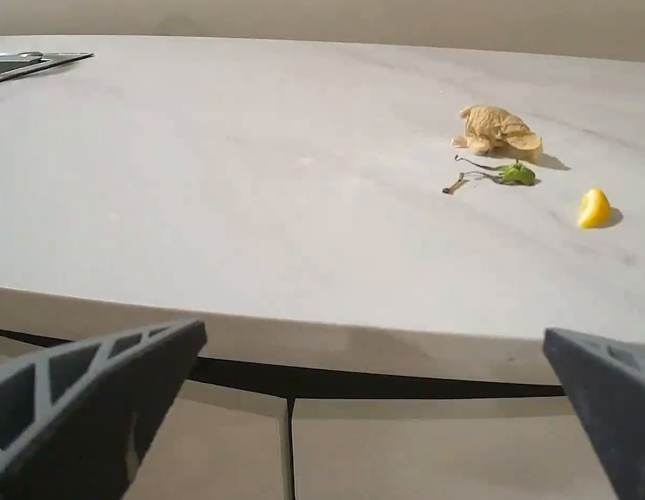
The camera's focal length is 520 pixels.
**Question:** What's the distance to point (x=492, y=452) from the camera position?
**Answer:** Close to 17.3 centimeters.

**Question:** Please determine how far apart point (x=245, y=197) and point (x=470, y=333) are.
**Answer:** approx 14.5 centimeters

**Question:** Is point (x=161, y=1) nearer to the camera than point (x=547, y=493), or the other way round?
**Answer:** I'd say point (x=547, y=493).

**Question:** Judging by depth only, is point (x=19, y=189) nearer to the viewer than point (x=470, y=333)? Yes or no?
**Answer:** no

**Question:** So which is further, point (x=247, y=279) or point (x=245, y=197)?
**Answer:** point (x=245, y=197)

**Question:** Can you measure point (x=247, y=279) to point (x=492, y=452)?
**Answer:** Close to 10.6 centimeters.

